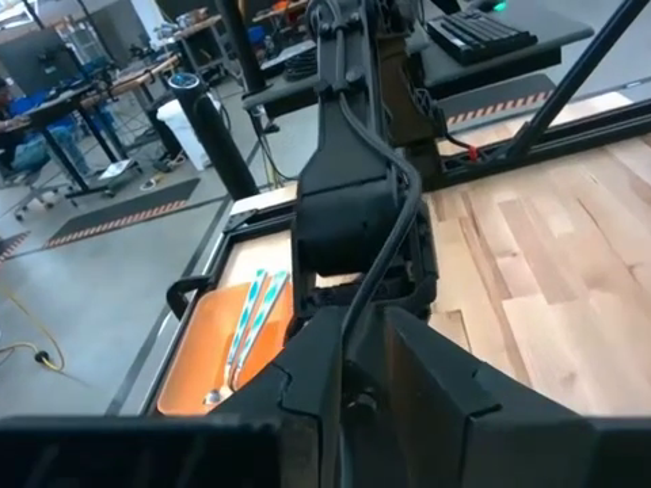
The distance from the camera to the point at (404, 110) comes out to 0.6 metres.
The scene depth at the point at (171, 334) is 2.2 metres.
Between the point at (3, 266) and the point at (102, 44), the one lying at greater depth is the point at (102, 44).
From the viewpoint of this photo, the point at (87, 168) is 4.6 metres away.
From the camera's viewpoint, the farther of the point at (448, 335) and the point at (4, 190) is the point at (4, 190).
